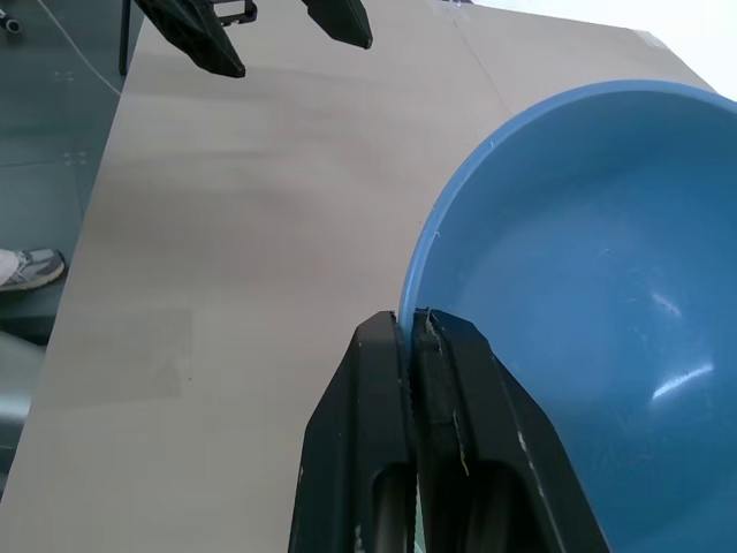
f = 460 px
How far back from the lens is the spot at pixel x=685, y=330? Depth: 13.6 centimetres.
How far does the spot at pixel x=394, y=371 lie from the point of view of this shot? Approximately 6.9 centimetres.
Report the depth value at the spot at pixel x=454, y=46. 55.7 centimetres.
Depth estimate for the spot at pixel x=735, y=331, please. Somewhere near 13.3 centimetres.
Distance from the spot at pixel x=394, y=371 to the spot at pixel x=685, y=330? About 11.4 centimetres apart.
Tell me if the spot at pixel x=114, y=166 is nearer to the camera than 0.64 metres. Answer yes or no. yes
